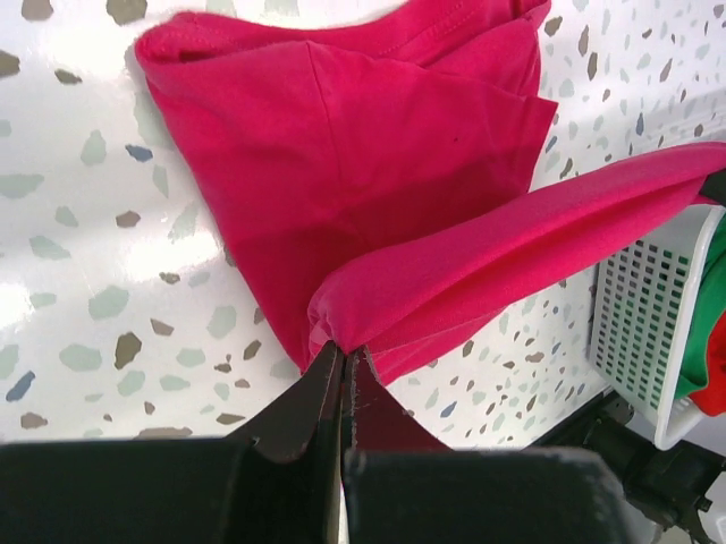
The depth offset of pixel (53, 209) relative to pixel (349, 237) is -3.0 inches.
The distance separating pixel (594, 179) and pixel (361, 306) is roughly 5.0 inches.
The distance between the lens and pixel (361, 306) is 5.6 inches.
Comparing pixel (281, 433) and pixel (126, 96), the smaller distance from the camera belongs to pixel (281, 433).
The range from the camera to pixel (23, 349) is 7.9 inches.
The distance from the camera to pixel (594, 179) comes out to 7.7 inches.
